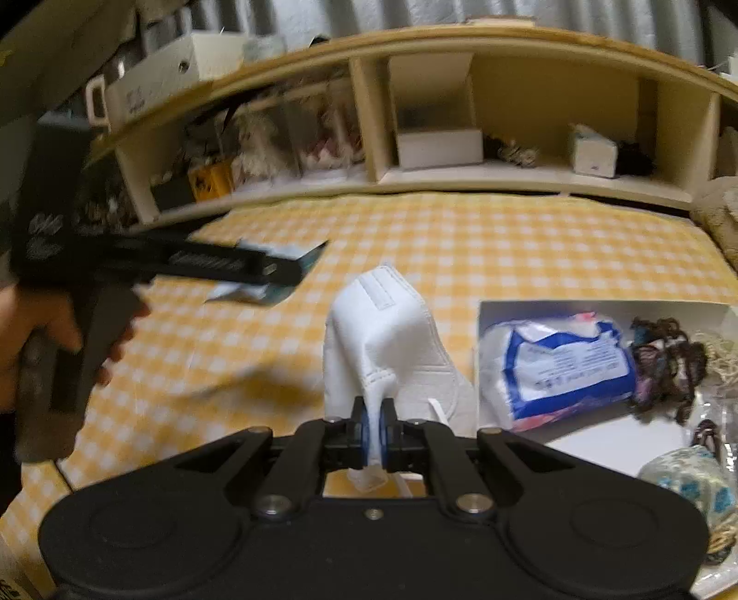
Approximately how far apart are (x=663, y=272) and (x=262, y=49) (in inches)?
30.09

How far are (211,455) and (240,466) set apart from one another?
1.3 centimetres

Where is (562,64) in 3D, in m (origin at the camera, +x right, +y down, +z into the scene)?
(0.419, -0.581, 0.529)

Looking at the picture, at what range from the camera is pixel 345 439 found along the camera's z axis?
96mm

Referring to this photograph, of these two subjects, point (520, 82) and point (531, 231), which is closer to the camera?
point (531, 231)

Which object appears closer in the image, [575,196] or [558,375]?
[558,375]

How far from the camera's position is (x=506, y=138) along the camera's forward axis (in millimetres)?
671

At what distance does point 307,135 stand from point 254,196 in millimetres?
184

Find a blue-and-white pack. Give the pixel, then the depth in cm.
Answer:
[562,365], 22.6 cm

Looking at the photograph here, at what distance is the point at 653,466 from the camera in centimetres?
16.7

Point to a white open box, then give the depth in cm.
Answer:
[599,434], 22.4 cm

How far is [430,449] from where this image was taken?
0.267ft

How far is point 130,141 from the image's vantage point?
26.13 inches

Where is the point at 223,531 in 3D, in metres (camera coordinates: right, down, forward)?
(-0.026, 0.035, 0.045)

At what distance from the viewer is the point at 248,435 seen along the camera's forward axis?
8.5 centimetres

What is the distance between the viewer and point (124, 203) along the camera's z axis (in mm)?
834

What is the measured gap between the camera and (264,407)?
30.6cm

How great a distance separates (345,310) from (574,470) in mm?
116

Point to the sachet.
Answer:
(258, 296)

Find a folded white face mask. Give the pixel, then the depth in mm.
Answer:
(387, 342), 141 mm

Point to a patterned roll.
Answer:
(692, 480)

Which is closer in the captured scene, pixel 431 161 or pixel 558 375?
pixel 558 375
